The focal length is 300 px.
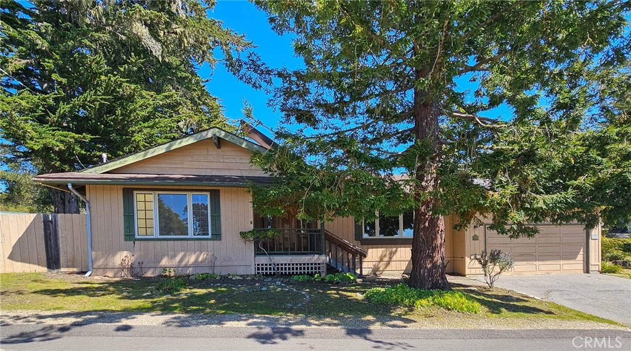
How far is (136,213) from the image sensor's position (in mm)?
8820

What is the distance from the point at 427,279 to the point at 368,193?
2967 millimetres

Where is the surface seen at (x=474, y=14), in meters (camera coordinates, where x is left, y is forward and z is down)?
(-2.55, 4.85, -2.59)

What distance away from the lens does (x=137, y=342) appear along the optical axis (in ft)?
14.3

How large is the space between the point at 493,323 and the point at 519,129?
3.67 meters

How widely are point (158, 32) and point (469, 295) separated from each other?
55.3 feet

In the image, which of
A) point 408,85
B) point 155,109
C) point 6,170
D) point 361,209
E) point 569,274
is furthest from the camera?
point 6,170

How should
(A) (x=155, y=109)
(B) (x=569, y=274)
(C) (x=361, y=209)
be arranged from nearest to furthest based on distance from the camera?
(C) (x=361, y=209) → (B) (x=569, y=274) → (A) (x=155, y=109)

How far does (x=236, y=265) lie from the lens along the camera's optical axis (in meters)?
9.21

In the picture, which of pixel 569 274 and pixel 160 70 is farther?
pixel 160 70

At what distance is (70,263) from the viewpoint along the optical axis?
9.12 metres

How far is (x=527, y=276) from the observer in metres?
10.6

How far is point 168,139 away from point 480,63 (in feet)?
47.7

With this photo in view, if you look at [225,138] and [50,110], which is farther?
[50,110]

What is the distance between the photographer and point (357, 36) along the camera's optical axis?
5.14 m

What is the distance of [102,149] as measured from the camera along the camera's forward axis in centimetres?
1386

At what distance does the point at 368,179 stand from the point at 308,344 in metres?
2.81

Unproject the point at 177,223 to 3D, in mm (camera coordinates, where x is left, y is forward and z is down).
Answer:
(4145, 9086, 1437)

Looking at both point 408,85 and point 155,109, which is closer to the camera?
point 408,85

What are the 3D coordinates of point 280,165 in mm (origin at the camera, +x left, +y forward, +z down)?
(687, 5961, -189)

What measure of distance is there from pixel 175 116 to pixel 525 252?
16903 mm

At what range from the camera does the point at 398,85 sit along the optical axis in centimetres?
702

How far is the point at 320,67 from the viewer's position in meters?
6.00
